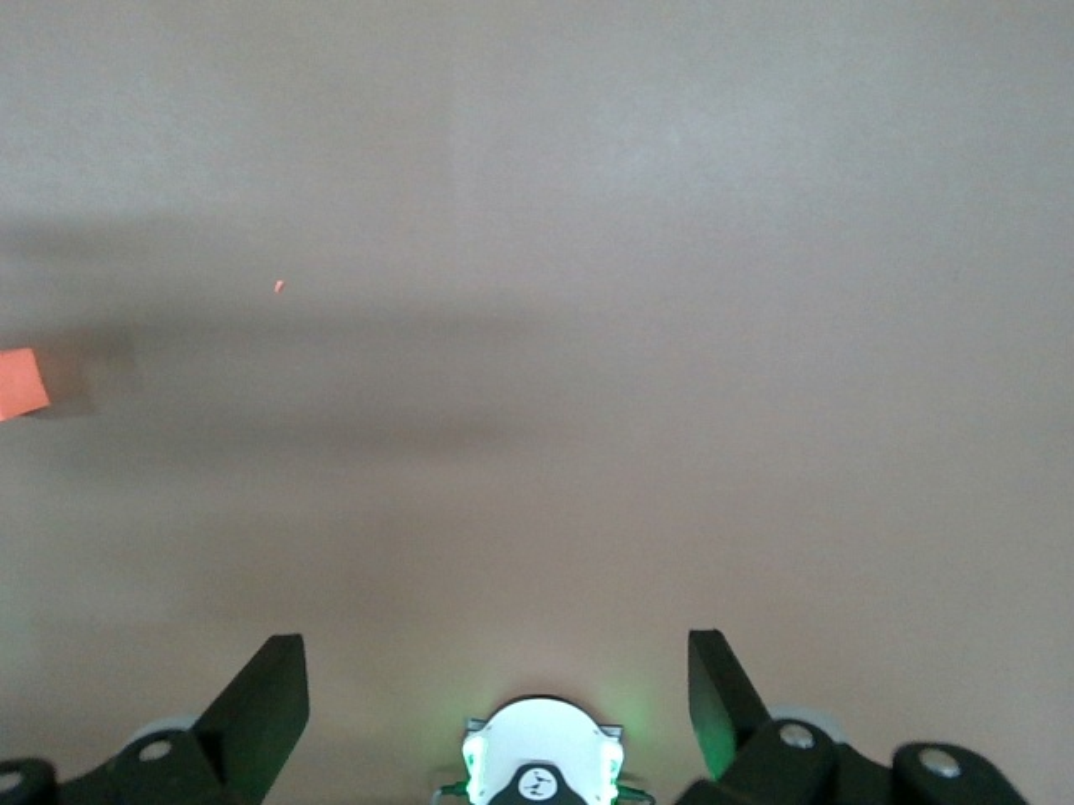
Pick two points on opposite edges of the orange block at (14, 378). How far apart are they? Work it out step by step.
Actual size ~ 6.3 cm
Edges: (5, 350), (25, 411)
Size in pixels = sqrt((25 - 5)**2 + (411 - 350)**2) = 64 px
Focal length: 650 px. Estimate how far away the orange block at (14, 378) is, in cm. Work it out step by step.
Depth = focal length * actual size / size in pixels = 650 * 6.3 / 64 = 64.0 cm
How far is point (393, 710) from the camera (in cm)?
78.0
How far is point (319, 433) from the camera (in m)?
0.681
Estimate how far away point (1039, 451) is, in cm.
64.2
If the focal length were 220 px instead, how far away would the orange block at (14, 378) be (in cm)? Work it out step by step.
Depth = focal length * actual size / size in pixels = 220 * 6.3 / 64 = 21.7 cm
